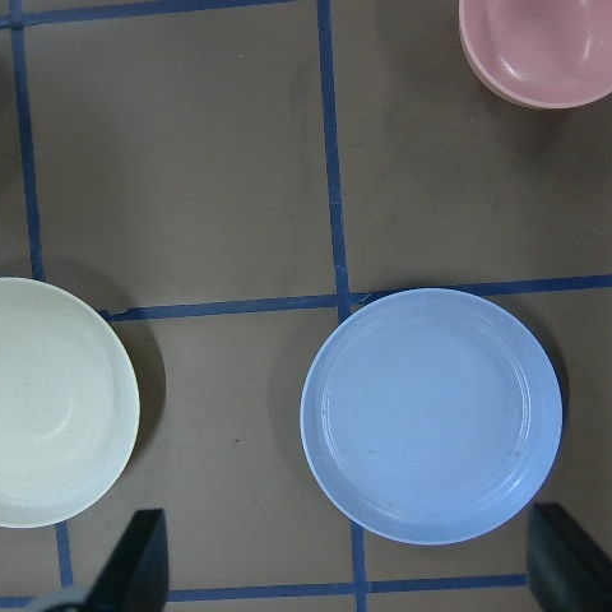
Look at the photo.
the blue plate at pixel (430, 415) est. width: 0.200 m.
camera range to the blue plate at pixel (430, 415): 0.474 m.
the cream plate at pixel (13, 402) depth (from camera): 0.484 m.
